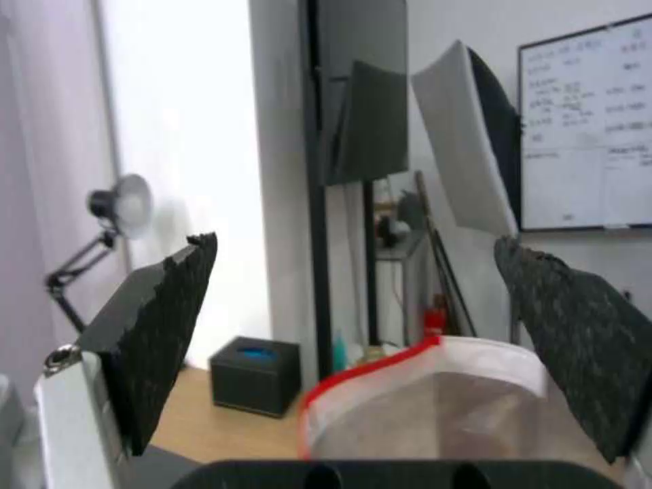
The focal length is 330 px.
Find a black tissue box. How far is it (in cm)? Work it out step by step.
Location: (255, 372)
Edge pixels: (211, 371), (300, 382)
Size in the image = sqrt((300 - 211)^2 + (382 - 371)^2) = 90 px
Actual size: about 22.3 cm
Distance = focal length * actual size / size in the image = 330 * 22.3 / 90 = 81.8 cm
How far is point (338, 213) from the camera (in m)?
1.225
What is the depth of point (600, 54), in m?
2.221
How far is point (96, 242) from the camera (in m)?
0.878
